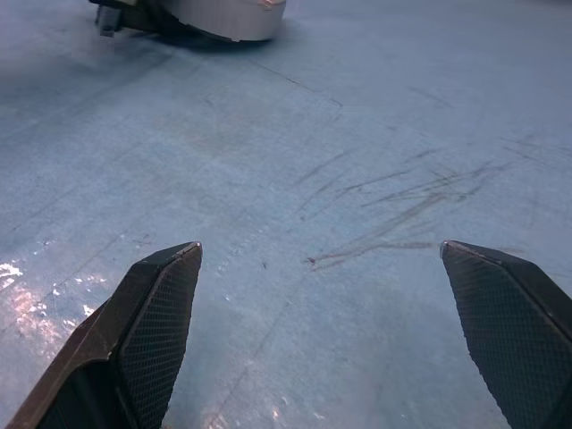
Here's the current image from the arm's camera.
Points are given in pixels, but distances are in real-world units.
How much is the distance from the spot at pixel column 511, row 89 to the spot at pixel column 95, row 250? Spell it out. Two hundred seventy-seven millimetres
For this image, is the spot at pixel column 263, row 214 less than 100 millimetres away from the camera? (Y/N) N
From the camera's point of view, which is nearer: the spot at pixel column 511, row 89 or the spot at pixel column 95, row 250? The spot at pixel column 95, row 250
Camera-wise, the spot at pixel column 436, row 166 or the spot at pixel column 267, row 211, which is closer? The spot at pixel column 267, row 211
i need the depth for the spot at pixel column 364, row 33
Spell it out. Two hundred ninety-nine millimetres
